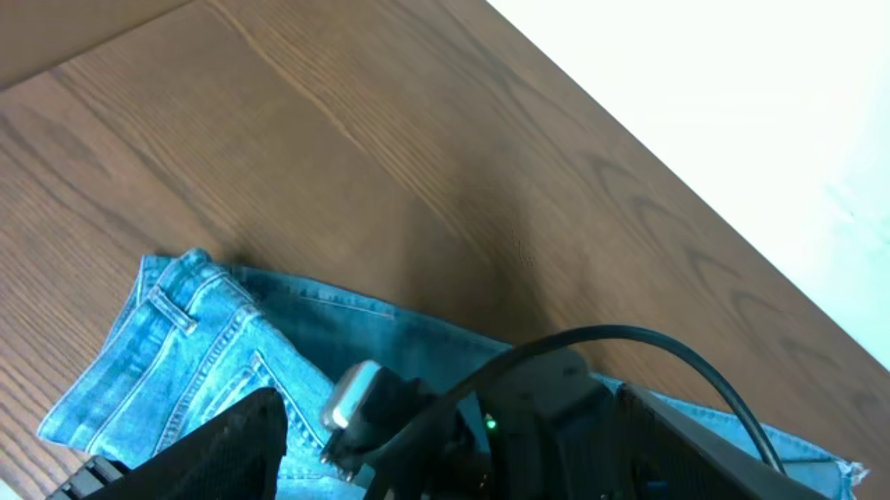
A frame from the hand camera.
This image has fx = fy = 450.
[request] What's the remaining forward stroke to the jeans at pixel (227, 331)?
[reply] 0.241 metres
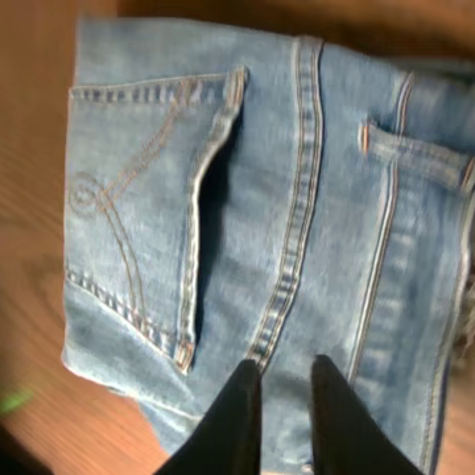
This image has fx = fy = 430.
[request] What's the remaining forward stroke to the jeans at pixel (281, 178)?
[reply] 0.115 metres
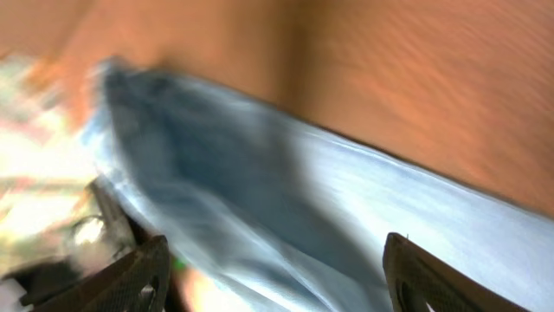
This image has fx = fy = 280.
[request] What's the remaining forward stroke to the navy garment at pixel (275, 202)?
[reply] 0.221 metres
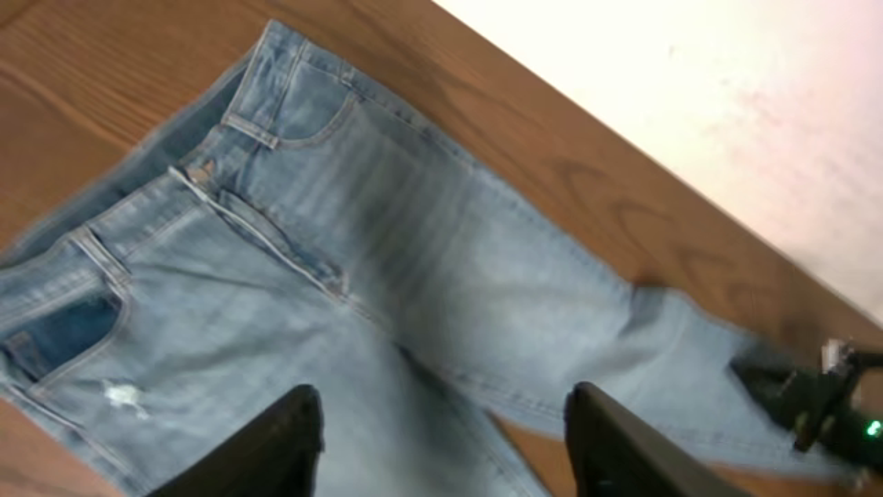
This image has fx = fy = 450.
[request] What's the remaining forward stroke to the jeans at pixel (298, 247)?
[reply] 0.309 metres
